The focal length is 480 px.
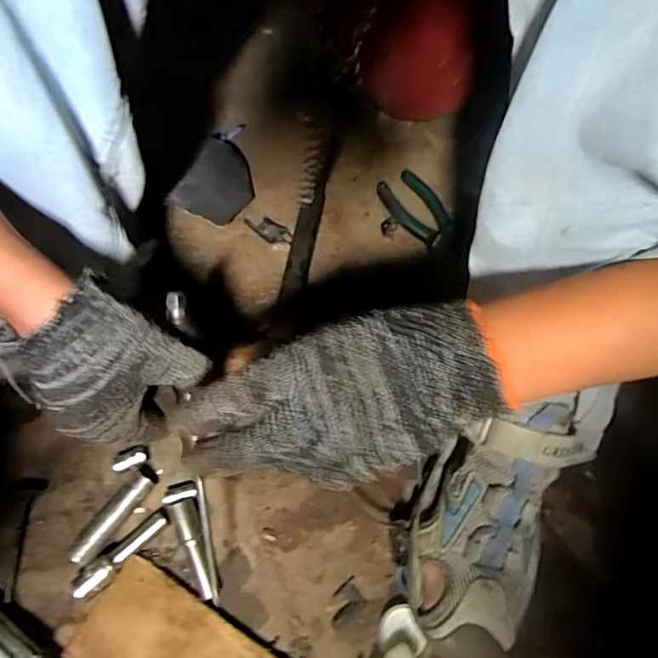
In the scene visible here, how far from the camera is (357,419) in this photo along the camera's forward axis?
0.766 feet

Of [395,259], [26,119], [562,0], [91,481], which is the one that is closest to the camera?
[562,0]

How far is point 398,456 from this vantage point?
247mm

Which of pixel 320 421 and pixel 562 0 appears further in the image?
pixel 320 421

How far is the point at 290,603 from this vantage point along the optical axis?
15.02 inches

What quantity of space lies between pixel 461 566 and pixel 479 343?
0.186 metres

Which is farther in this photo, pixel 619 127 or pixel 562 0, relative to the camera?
pixel 619 127

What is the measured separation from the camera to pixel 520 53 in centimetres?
21.3

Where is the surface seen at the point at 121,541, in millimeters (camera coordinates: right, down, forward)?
(-170, 173, 391)

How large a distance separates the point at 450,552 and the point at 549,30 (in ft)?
1.028

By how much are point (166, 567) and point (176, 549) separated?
15 millimetres

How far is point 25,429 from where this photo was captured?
0.434m

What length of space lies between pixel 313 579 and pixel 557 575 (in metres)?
0.204

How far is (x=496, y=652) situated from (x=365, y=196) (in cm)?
47.4

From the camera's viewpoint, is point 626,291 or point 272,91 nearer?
point 626,291

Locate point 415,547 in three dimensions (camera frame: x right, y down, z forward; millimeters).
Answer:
(65, 165, 361)

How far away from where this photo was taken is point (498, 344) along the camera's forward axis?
233 millimetres

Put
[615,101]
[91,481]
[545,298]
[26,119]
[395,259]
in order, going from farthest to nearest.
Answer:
[395,259] → [91,481] → [26,119] → [545,298] → [615,101]

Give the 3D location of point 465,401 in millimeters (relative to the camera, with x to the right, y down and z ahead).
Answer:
(70, 37, 245)

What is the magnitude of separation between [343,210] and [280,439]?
1.308 ft

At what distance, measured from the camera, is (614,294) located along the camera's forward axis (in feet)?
0.686

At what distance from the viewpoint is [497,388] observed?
0.776 feet

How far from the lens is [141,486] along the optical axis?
0.401 m
